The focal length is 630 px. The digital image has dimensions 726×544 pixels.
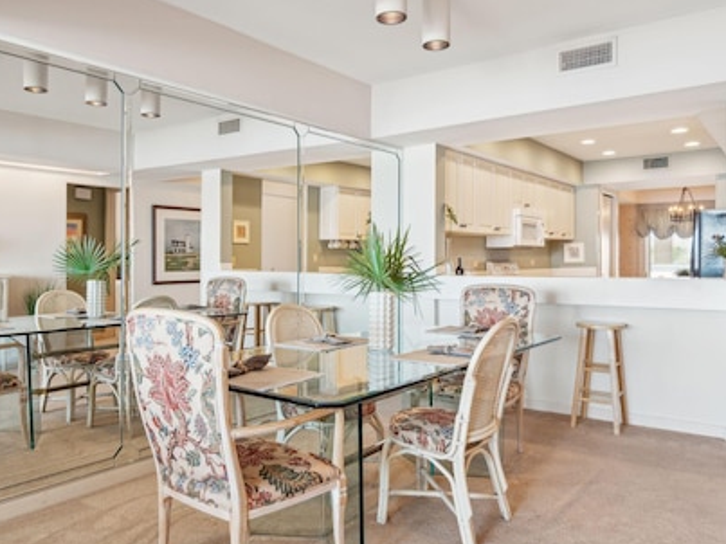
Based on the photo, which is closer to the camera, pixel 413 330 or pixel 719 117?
pixel 719 117

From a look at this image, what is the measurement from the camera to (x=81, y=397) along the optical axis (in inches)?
128

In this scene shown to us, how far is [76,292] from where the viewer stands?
3155mm

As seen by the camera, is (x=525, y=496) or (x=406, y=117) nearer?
(x=525, y=496)

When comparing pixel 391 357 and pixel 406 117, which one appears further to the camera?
pixel 406 117

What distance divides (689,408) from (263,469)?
3.15m

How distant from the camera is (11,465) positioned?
9.39 ft

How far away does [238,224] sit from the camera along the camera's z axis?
167 inches

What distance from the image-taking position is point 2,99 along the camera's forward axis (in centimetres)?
283

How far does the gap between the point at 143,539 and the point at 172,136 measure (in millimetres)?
2106

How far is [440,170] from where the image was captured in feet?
17.1

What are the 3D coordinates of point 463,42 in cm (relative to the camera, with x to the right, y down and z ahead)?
(65, -148, 404)

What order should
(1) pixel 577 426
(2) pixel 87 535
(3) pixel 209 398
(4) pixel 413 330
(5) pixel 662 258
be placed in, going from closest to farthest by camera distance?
(3) pixel 209 398
(2) pixel 87 535
(1) pixel 577 426
(4) pixel 413 330
(5) pixel 662 258

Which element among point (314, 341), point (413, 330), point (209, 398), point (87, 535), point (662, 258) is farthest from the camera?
point (662, 258)

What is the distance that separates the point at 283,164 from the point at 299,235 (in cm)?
54

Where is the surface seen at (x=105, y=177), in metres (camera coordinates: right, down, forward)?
(-1.35, -0.50, 3.27)

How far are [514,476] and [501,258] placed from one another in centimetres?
452

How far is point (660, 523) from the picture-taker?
2.69m

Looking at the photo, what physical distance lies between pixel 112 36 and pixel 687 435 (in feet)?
13.3

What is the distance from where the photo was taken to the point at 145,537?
2541 millimetres

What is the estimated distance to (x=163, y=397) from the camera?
1947 mm

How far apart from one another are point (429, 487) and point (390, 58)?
2.85 m

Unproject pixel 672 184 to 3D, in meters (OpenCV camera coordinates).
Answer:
(4.06, -1.15, 8.28)
